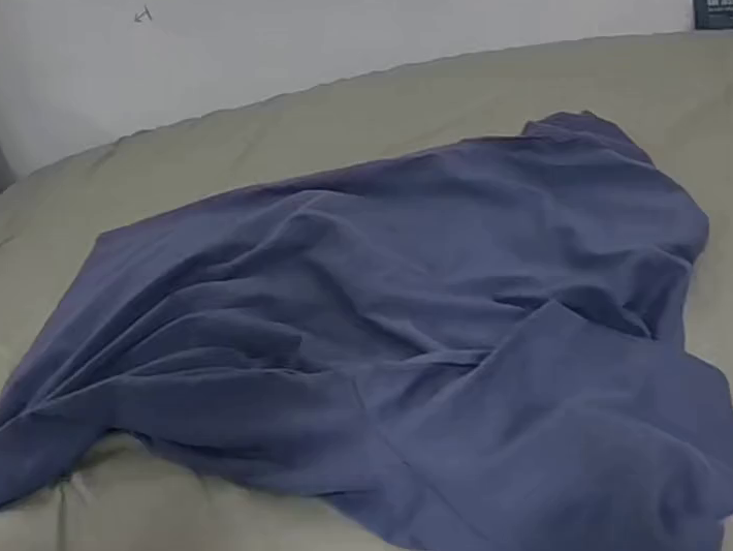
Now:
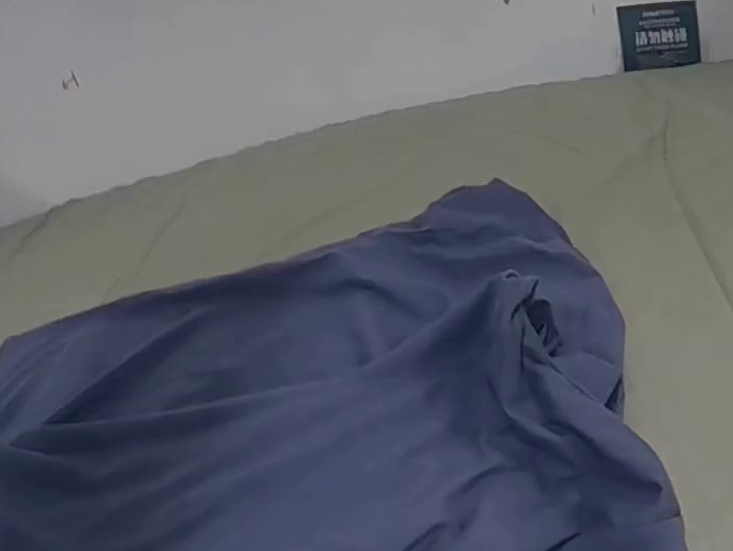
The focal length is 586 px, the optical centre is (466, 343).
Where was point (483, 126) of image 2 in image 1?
[562, 70]
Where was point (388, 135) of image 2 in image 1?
[467, 75]
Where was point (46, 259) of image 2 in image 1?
[121, 181]
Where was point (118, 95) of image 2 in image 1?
[191, 30]
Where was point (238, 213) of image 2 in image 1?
[322, 138]
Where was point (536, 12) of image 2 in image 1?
out of view
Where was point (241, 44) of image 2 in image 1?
out of view
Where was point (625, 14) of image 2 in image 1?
out of view
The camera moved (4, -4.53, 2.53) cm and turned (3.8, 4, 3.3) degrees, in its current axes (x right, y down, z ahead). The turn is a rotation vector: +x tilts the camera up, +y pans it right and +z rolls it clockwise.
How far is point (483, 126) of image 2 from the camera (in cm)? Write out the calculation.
Same point in image 1: (562, 70)
Lens distortion: too large to triangulate
Depth by eye ≈ 84.4 cm
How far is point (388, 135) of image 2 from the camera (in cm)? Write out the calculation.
Same point in image 1: (467, 75)
Lens distortion: too large to triangulate
Depth by eye ≈ 90.4 cm
